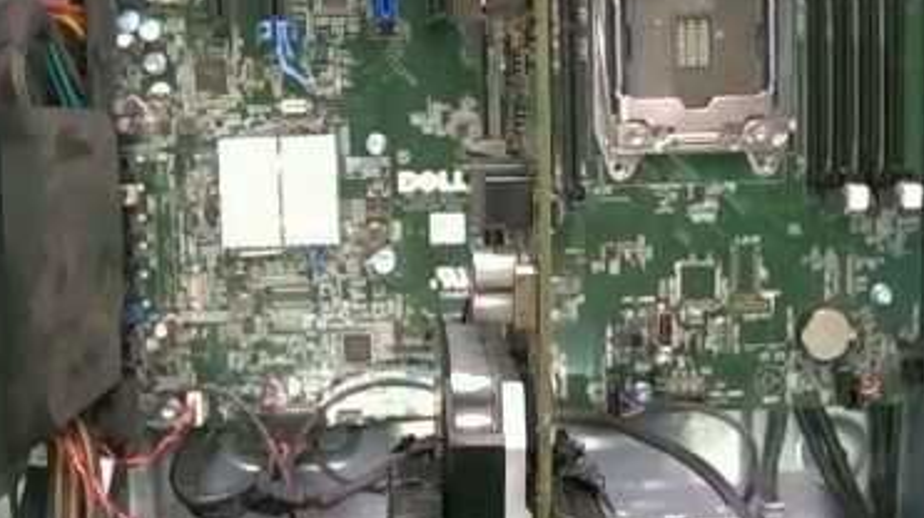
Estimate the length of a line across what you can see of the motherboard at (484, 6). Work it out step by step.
Real size: about 30.4 cm
Edges: (115, 12), (922, 0)
Size in the image = sqrt((922 - 115)^2 + (12 - 0)^2) = 807 px
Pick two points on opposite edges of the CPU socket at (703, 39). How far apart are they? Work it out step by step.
Real size: about 7.4 cm
Edges: (593, 44), (787, 37)
Size in the image = sqrt((787 - 593)^2 + (44 - 37)^2) = 194 px
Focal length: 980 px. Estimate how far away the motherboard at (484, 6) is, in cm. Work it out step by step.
Depth = focal length * real size / size in the image = 980 * 30.4 / 807 = 36.9 cm
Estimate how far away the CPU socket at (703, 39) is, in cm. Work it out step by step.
Depth = focal length * real size / size in the image = 980 * 7.4 / 194 = 37.4 cm
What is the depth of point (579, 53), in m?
0.37
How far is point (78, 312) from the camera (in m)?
0.31
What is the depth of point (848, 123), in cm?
37.3
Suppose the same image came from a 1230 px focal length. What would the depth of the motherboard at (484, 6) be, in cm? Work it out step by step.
Depth = focal length * real size / size in the image = 1230 * 30.4 / 807 = 46.3 cm
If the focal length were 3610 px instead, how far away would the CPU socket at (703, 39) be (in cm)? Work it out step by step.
Depth = focal length * real size / size in the image = 3610 * 7.4 / 194 = 137.7 cm
